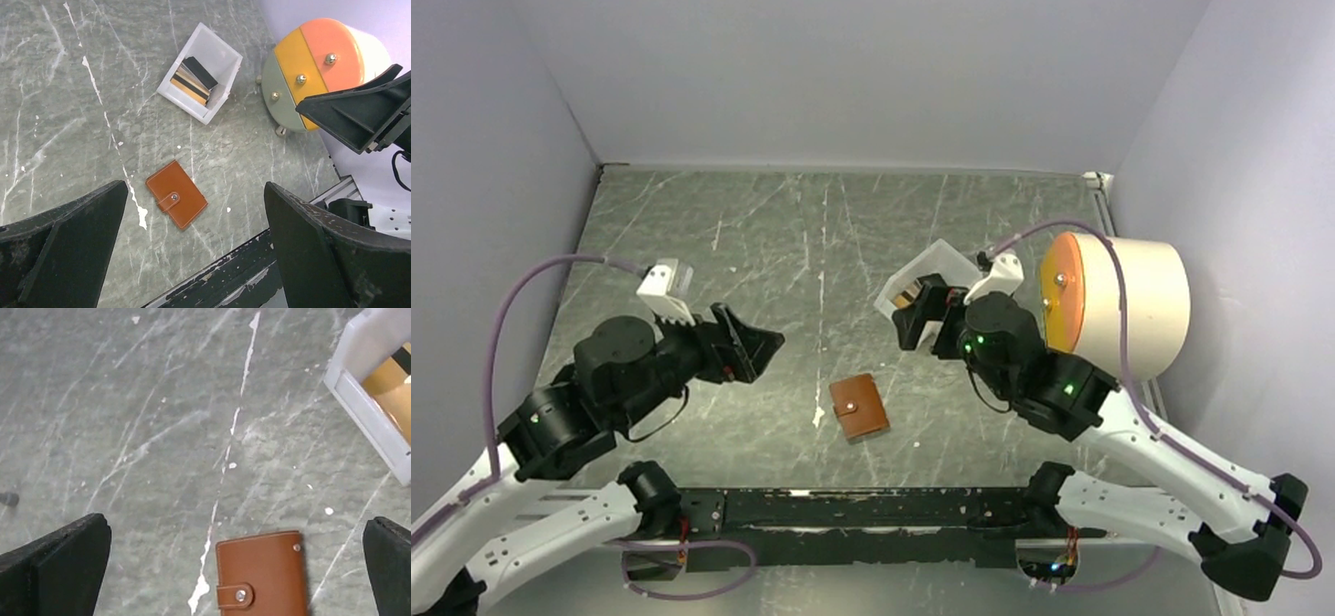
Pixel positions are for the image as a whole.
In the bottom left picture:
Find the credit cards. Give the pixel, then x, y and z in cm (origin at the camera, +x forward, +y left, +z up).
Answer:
(405,386), at (35.4, -17.0, 6.5)

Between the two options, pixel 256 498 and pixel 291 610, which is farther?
pixel 256 498

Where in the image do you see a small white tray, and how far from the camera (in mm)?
(368,378), 377 mm

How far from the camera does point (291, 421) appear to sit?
42.4 cm

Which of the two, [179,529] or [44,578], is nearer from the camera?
[44,578]

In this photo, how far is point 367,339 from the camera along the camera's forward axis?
0.343m

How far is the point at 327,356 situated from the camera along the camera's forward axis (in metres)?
0.422

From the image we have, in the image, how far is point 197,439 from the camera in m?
0.477

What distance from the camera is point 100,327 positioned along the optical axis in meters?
0.612

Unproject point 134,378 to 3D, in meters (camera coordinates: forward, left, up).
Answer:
(0.553, 0.087, 0.104)

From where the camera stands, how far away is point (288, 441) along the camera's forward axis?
0.420m

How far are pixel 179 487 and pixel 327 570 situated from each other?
182 millimetres

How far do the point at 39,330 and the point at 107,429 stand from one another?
243mm

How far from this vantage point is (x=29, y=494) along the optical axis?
1.950ft

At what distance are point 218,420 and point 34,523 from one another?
28.1 cm

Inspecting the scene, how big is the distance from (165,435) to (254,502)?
0.465 ft

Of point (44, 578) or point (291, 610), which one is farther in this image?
point (291, 610)

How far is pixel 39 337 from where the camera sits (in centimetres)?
68.1

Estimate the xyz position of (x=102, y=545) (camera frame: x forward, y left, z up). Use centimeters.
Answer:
(14.8, 3.4, -2.8)
